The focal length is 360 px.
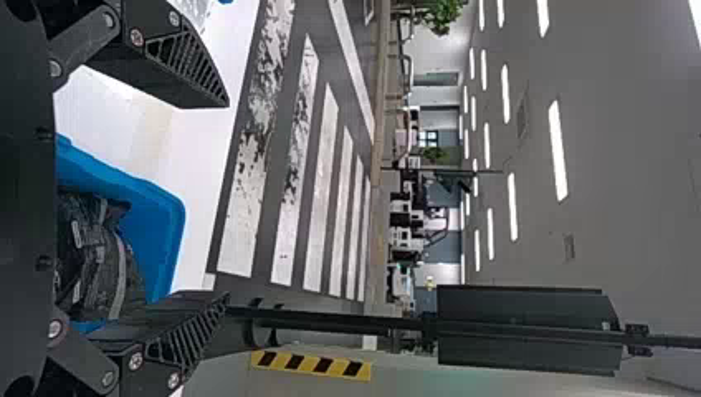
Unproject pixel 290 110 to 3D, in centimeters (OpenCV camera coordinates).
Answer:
(-53.9, -71.0, 293.5)

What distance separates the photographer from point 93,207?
35.4cm

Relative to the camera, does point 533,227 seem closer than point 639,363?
No

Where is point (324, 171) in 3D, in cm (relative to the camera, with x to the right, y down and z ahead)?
(-34.0, -27.9, 391.7)

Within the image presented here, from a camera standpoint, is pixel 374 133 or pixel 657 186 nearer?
pixel 657 186

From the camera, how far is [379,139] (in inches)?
287.41

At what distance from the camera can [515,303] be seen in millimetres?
1535

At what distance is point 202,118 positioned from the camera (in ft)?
1.953

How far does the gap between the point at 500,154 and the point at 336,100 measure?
4858 millimetres

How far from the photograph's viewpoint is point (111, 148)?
422mm

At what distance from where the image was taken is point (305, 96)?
10.666 ft

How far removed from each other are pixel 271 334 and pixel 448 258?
9132 mm

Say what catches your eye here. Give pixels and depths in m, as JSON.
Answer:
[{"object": "bin", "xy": [166, 222], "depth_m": 0.423}]

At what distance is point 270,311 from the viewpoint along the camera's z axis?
1641 mm

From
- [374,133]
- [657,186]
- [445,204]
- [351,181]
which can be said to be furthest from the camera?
[445,204]

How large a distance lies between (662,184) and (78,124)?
3213 mm

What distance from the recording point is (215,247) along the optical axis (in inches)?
76.37

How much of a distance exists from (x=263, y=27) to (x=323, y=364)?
226.2 centimetres
